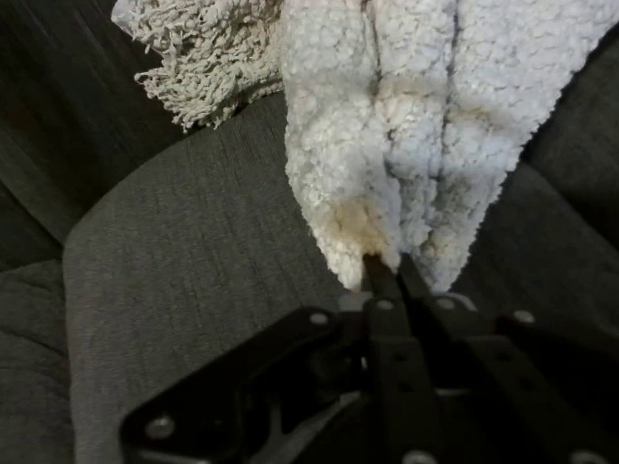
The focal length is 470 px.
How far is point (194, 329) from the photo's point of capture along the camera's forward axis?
17.59 inches

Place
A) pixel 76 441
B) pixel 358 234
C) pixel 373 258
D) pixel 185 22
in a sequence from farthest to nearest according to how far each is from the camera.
pixel 185 22 > pixel 76 441 > pixel 358 234 > pixel 373 258

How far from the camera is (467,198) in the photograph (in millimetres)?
192

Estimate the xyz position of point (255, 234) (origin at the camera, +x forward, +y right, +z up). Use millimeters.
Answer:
(481, -55, -2)

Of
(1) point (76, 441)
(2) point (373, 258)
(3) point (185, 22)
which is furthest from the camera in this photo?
(3) point (185, 22)

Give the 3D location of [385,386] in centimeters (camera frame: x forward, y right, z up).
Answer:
(8.9, 1.4, -2.9)

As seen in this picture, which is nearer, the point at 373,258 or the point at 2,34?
the point at 373,258

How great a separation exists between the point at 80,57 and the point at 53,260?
335mm

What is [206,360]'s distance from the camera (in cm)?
42.6

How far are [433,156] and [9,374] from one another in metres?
0.63

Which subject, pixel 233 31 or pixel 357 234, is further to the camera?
pixel 233 31

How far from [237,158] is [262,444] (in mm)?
475

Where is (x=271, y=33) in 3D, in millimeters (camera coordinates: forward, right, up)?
(569, -46, 239)

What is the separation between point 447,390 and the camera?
0.11 metres

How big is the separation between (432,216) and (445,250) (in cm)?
1.5

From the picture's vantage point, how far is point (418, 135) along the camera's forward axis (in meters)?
0.19

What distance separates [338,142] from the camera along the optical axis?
190 mm

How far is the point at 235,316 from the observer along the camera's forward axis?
43.8 centimetres

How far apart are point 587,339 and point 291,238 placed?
0.36 meters

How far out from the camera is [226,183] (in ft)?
1.75

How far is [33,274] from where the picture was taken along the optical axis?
2.380ft

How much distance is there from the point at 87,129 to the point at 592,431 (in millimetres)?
694

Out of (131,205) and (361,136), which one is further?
(131,205)
